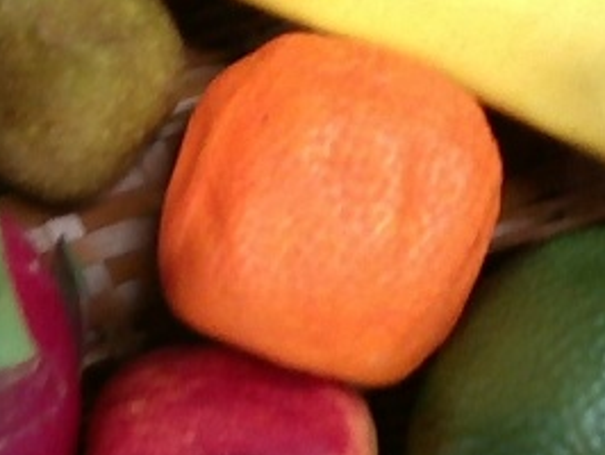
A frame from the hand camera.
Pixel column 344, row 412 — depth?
It's 18.4 centimetres away.
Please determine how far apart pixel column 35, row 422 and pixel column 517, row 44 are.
Estimated: 11.9 centimetres.
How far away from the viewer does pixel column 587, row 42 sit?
Approximately 17.9 centimetres.
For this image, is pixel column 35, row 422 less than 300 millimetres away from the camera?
yes
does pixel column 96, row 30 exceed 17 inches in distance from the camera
no
